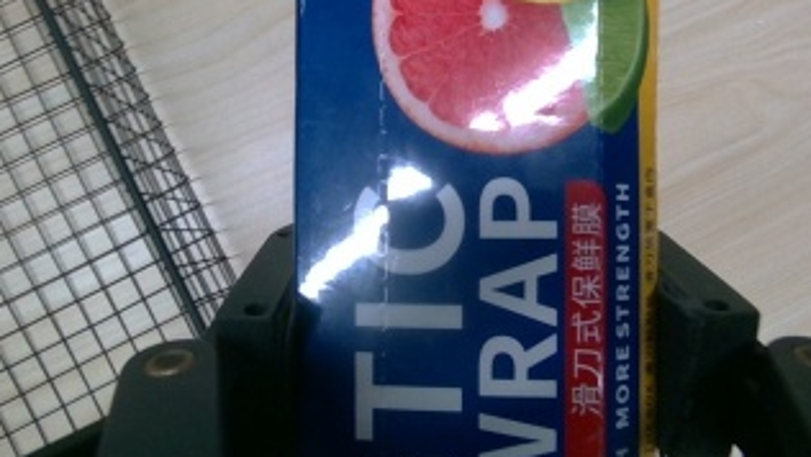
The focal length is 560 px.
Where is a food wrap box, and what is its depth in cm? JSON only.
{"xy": [478, 227], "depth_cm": 7.5}
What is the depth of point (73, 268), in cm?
24.0
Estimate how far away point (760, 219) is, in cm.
26.6
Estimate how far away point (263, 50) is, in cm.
24.6
